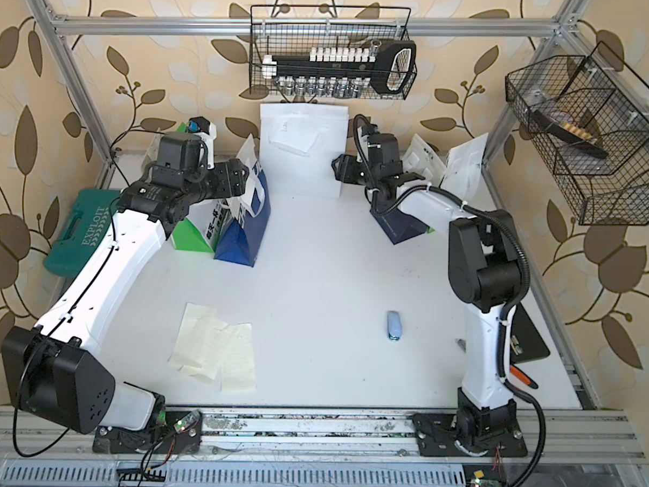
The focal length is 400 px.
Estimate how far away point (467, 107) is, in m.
1.126
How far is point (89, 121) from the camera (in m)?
1.148
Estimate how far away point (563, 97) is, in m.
0.903
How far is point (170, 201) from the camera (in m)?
0.547
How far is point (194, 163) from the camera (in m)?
0.610
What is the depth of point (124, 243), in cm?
50.1
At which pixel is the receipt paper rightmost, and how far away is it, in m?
(375, 361), 0.844 m
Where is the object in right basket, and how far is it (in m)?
(576, 134), 0.764 m
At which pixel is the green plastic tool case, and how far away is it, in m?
(86, 204), 1.050 m
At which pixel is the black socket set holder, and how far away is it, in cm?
(386, 67), 85.1 cm
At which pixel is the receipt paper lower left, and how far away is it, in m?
(237, 352), 0.859 m
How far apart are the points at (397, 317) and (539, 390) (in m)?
0.298
